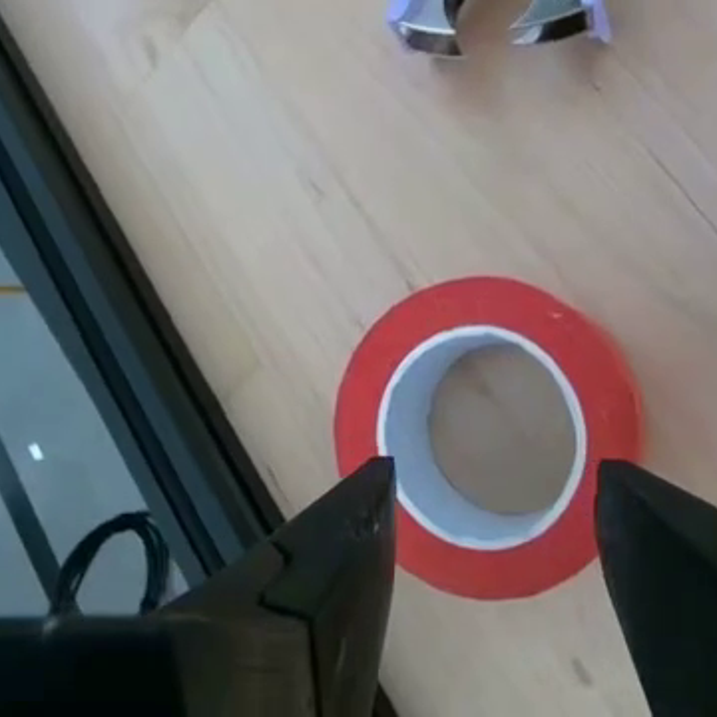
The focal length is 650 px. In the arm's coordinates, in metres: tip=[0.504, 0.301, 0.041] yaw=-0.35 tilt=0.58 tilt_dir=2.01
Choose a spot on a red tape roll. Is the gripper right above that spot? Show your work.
Red tape roll: pixel (486, 437)
Spot straight below the gripper: (543, 460)
Offset right in the image ≈ -0.012 m
Offset up in the image ≈ 0.004 m
Image right, in the arm's axes = (cos(yaw), sin(yaw)) = (cos(-0.35), sin(-0.35)) = (0.939, -0.343)
Image up, in the arm's axes = (-sin(yaw), cos(yaw)) = (0.343, 0.939)
Move = offset right × image right + offset up × image up = -0.012 × (0.939, -0.343) + 0.004 × (0.343, 0.939) = (-0.010, 0.008) m
New position = tip + move = (0.504, 0.301) + (-0.010, 0.008) = (0.494, 0.309) m
Length of the move = √((-0.010)² + 0.008²) = 0.013 m
Lined up (within 0.02 m)? 0.013 < 0.02, so yes
